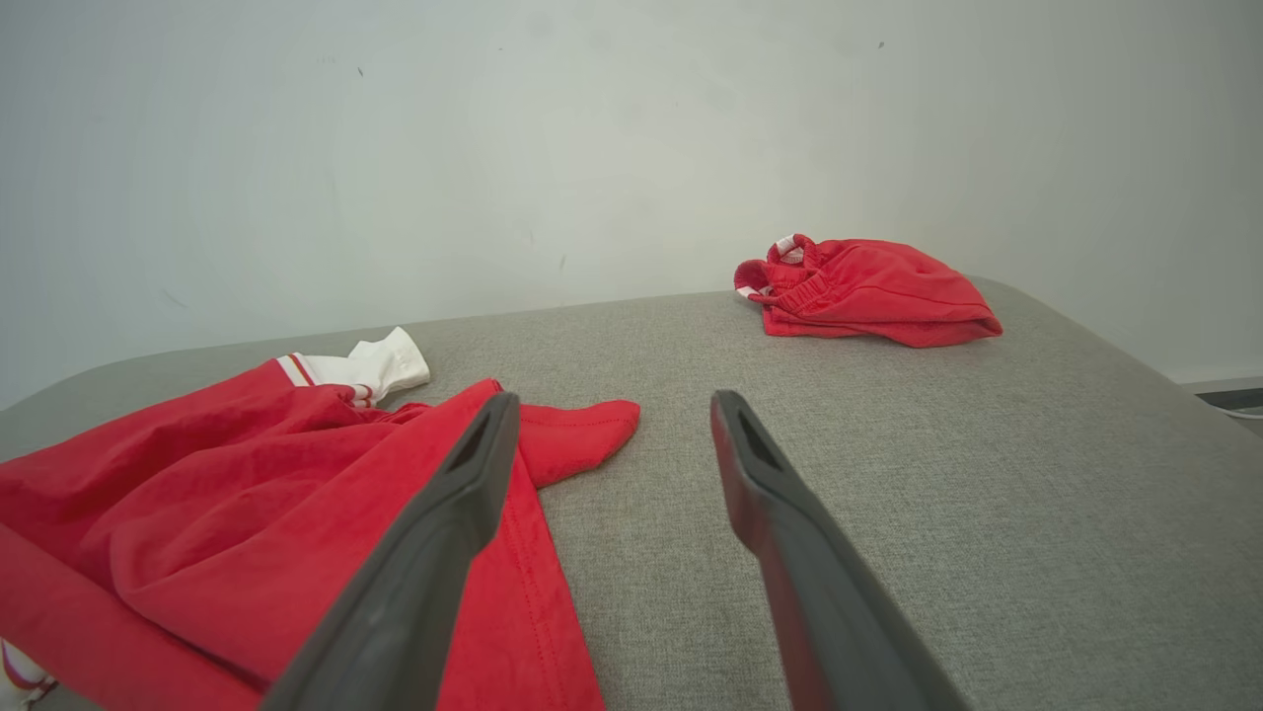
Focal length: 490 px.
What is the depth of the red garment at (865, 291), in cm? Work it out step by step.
True span ~ 18.0 cm
Endpoints: (734, 280), (984, 301)
Span in pixels = sqrt((984 - 734)**2 + (301 - 280)**2) = 251 px
Depth = focal length * true span / span in pixels = 490 * 18.0 / 251 = 35.1 cm
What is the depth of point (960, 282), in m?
0.326
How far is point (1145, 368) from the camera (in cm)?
29.3
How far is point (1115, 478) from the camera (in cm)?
21.7
